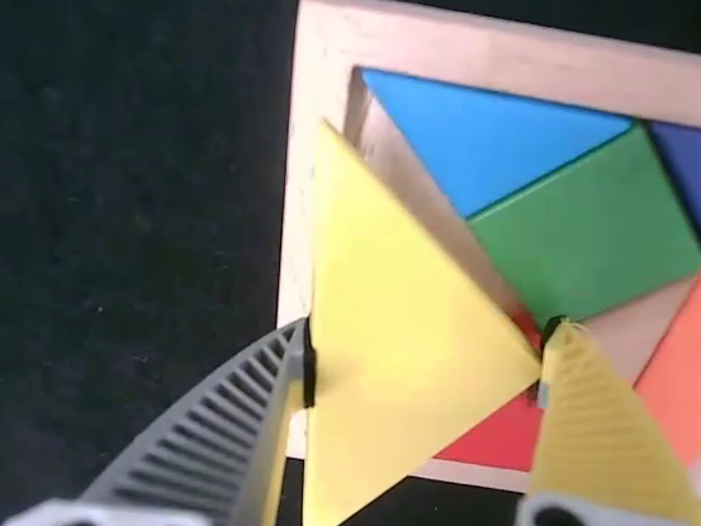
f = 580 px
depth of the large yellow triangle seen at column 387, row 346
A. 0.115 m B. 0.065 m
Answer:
A.
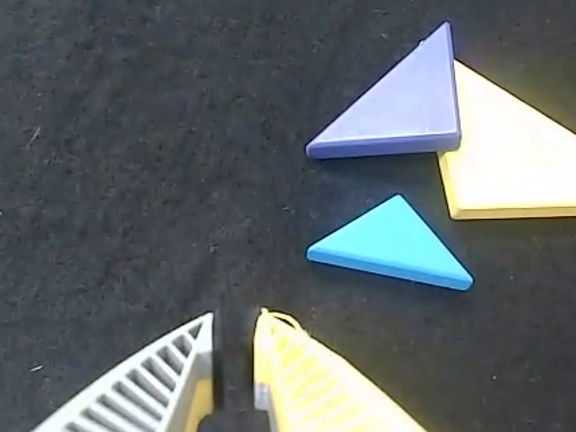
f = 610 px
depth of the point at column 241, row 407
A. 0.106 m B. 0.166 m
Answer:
B.
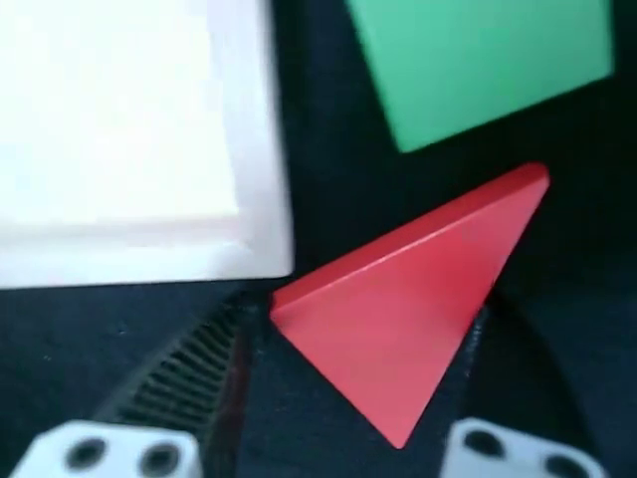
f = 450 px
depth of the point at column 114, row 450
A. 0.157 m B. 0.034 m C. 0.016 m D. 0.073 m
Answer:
D.
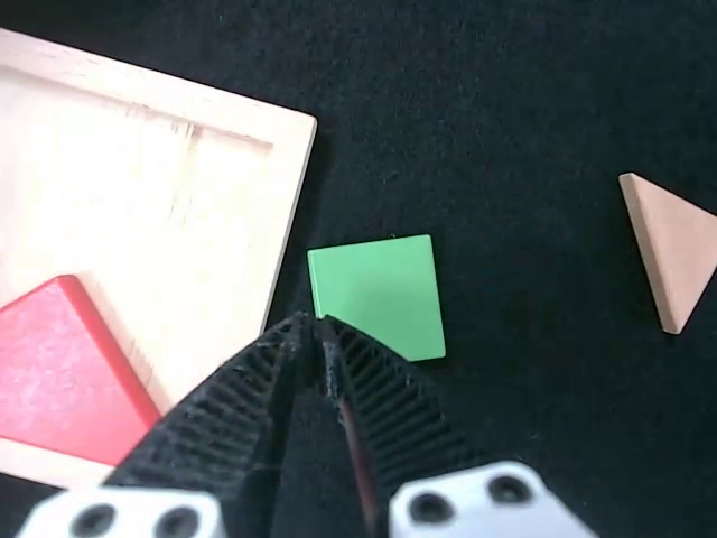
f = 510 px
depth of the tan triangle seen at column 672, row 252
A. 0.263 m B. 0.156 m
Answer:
B.
